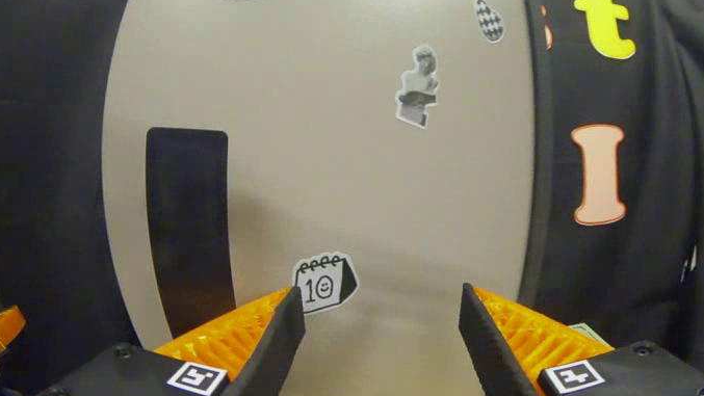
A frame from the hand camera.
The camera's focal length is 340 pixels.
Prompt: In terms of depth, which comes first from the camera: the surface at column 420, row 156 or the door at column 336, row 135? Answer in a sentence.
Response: For the surface at column 420, row 156 versus the door at column 336, row 135, closer to the camera is the door at column 336, row 135.

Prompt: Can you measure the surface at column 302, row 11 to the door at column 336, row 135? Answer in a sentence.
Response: The surface at column 302, row 11 and the door at column 336, row 135 are 3.0 in apart.

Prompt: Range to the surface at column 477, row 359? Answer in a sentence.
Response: Relative to the camera, the surface at column 477, row 359 sits at a depth of 4.5 in.

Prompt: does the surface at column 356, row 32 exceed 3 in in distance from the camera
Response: Yes

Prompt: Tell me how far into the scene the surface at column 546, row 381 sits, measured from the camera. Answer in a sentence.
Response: The distance between the lens and the surface at column 546, row 381 is 2.7 in.

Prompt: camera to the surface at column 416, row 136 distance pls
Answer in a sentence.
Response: The depth at the surface at column 416, row 136 is 7.9 in.

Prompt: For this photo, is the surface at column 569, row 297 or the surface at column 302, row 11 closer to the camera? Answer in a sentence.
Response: In the comparison between the surface at column 569, row 297 and the surface at column 302, row 11, the closer to the camera is the surface at column 302, row 11.

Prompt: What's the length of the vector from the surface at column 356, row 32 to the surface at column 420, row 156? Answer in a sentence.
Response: Measured in 3D, the distance from the surface at column 356, row 32 to the surface at column 420, row 156 is 3.8 in.

